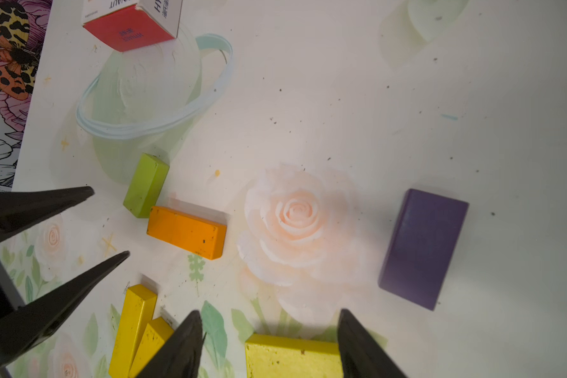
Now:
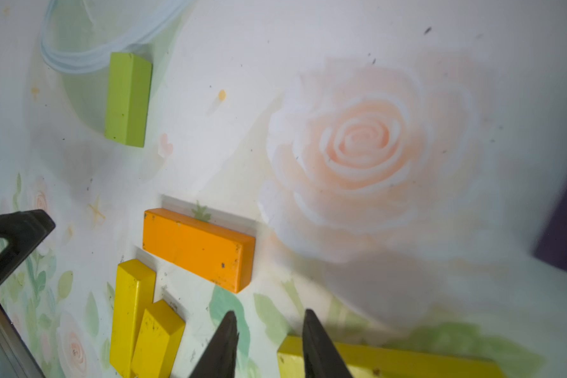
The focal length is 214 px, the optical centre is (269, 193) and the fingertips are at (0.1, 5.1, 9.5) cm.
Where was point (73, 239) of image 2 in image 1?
[82, 266]
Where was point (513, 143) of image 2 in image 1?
[367, 222]
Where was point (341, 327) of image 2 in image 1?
[287, 328]
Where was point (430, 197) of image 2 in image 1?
[332, 247]
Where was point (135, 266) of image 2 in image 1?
[140, 289]
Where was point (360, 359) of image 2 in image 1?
[295, 346]
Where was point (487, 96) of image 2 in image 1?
[356, 196]
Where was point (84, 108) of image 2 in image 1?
[109, 164]
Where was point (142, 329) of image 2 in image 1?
[143, 340]
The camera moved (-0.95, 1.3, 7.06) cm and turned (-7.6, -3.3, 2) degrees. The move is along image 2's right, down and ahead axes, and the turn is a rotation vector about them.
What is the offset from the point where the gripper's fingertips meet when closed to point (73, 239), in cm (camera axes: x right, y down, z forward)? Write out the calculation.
In image 1: (82, 266)
Lens distortion: small
Without the rotation = (82, 266) rotated by (7.6, 3.3, -2) degrees = (111, 239)
Shift in x = 111 − 73 = 38 px
Pixels from centre = 111 − 269 = -158 px
Depth = (focal length × move right − pixels from centre × move ahead) / shift = (214 × (-0.95) − (-158) × 7.06) / 38 = (-203.3 − (-1115.48)) / 38 = 912.18 / 38 = 24.0 cm
Right of the camera ≈ -22.1 cm
Down from the camera ≈ 4.8 cm
Offset = (right, down, depth) − fingertips = (-22.1, 4.8, 24.0) − (0.1, 5.1, 9.5) = (-22.2, -0.3, 14.5) cm
Between the fingers? no
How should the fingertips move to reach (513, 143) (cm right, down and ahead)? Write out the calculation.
In image 1: (367, 222)
Lens distortion: small
Without the rotation = (367, 222) rotated by (7.6, 3.3, -2) degrees = (382, 190)
Shift in x = 382 − 513 = -131 px
Pixels from centre = 382 − 269 = 113 px
Depth = (focal length × move right − pixels from centre × move ahead) / shift = (214 × (-0.95) − 113 × 7.06) / (-131) = (-203.3 − 797.78) / (-131) = -1001.08 / (-131) = 7.6 cm
Right of the camera = (x − centre x) × depth / focal length = (513 − 269) × 7.6 / 214 = 8.7 cm
Down from the camera = (y − centre y) × depth / focal length = (143 − 193) × 7.6 / 214 = -1.8 cm
Offset = (right, down, depth) − fingertips = (8.7, -1.8, 7.6) − (0.1, 5.1, 9.5) = (8.6, -6.9, -1.9) cm
Between the fingers? no
